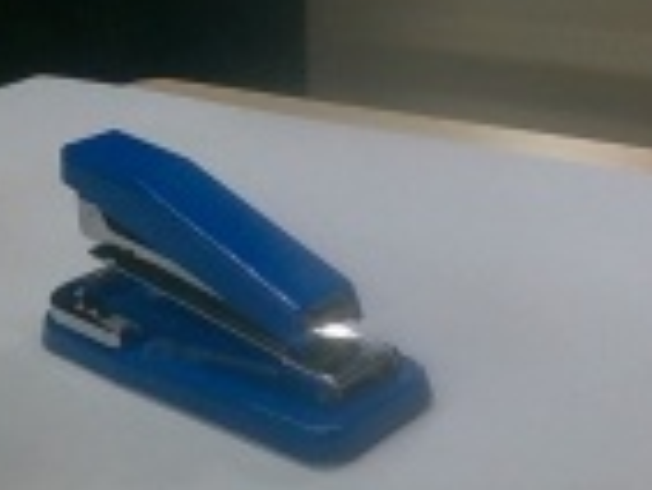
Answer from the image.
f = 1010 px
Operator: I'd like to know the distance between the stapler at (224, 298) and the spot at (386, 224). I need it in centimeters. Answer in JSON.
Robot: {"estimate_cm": 14.3}
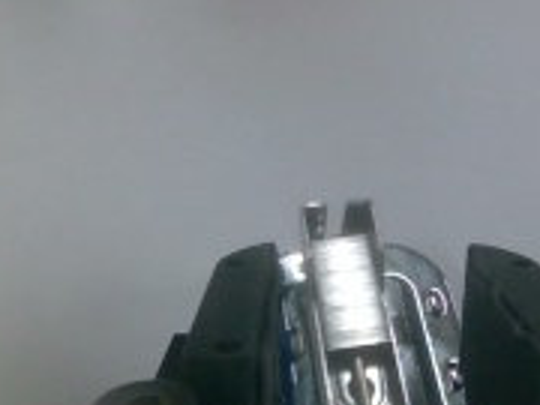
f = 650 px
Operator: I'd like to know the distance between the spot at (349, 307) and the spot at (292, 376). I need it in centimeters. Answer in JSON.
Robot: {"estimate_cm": 1.7}
